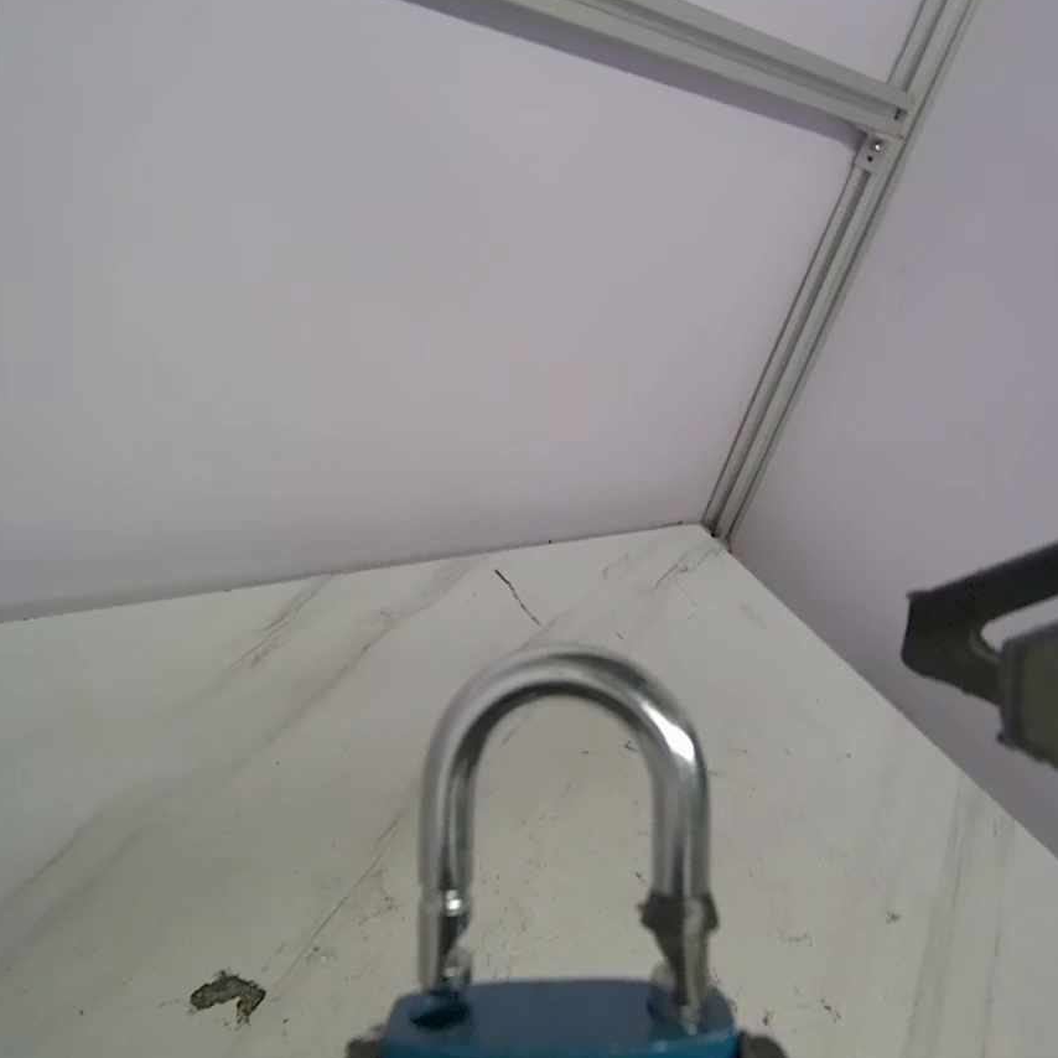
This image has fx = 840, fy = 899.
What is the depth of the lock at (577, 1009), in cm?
9.0
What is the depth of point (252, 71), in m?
0.441
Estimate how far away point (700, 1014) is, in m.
0.089
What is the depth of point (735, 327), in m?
0.782
